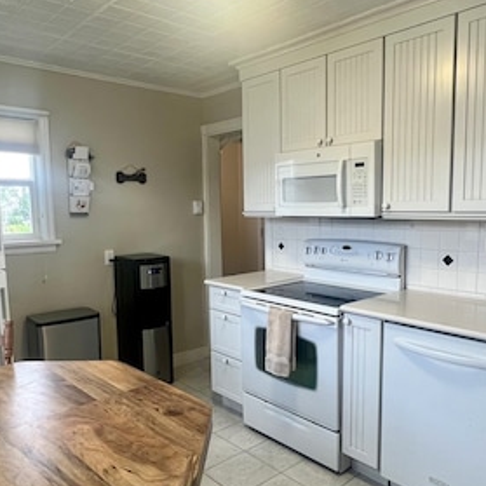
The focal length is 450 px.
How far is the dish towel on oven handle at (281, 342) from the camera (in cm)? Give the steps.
Edge pixels: (281, 306), (279, 378)
Physical span ≈ 39.2 cm
Span in pixels = √((281 - 279)² + (378 - 306)²) = 72 px
Distance from the camera = focal length × physical span / span in pixels = 450 × 39.2 / 72 = 245.0 cm
